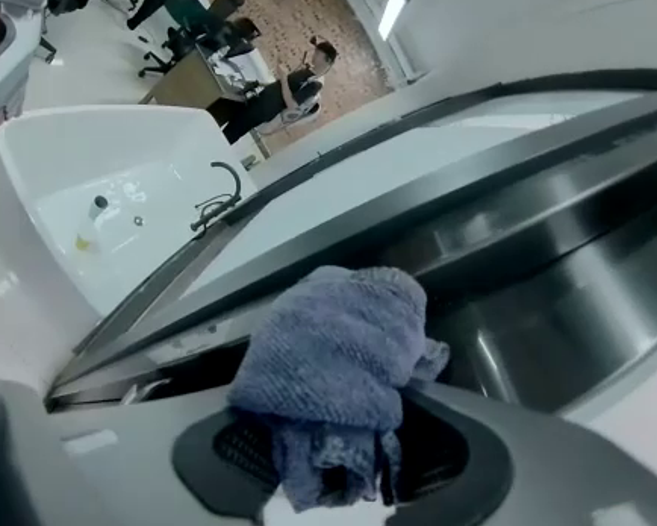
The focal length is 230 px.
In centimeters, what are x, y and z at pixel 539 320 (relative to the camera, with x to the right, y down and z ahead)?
(10.3, 2.8, 8.4)

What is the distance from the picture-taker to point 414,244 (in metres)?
0.14

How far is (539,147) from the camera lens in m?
0.12

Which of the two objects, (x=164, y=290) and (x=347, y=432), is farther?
(x=164, y=290)

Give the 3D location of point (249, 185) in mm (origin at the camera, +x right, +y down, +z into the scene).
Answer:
(-601, -579, 1628)

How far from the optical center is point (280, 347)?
0.248ft

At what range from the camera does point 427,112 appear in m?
1.34

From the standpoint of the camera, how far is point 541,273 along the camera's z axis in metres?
0.10

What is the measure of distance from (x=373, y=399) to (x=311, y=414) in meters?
0.02

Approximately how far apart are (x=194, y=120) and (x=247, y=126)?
2.270 feet

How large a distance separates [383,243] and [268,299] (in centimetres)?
9.6

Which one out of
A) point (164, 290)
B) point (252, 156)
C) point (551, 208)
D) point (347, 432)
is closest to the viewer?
point (347, 432)

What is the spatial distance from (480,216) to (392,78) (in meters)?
3.94

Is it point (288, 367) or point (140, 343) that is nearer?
point (288, 367)

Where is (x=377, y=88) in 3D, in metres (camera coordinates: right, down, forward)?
(0.719, -2.681, 2.942)

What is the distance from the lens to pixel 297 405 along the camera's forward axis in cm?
6.6

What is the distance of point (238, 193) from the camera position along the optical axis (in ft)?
3.31

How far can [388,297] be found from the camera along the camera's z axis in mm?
90

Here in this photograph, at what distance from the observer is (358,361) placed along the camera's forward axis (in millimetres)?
75

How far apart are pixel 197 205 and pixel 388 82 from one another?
10.825 feet

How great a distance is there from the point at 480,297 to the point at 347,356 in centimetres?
8.7

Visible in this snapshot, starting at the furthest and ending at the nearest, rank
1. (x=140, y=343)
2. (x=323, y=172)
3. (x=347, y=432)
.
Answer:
(x=323, y=172) > (x=140, y=343) > (x=347, y=432)

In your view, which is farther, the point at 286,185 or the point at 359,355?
the point at 286,185
